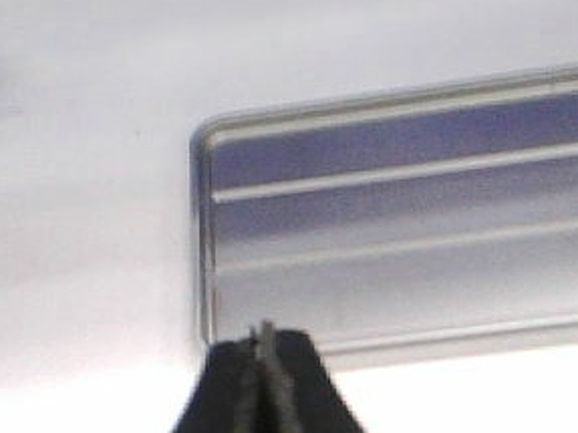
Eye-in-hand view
Q: Need depth of point 403,47 from the camera. Measure in millimetres. A rough figure will do. Answer in JSON.
A: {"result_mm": 532}
Q: Depth of point 69,162 minus depth of point 504,349, in millimetres? A rough figure will do. Answer in JSON.
A: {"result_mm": 93}
Q: Please give distance of point 109,411 from point 289,212. Measure in millimetres. A rough figure will do. Answer in JSON.
A: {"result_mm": 122}
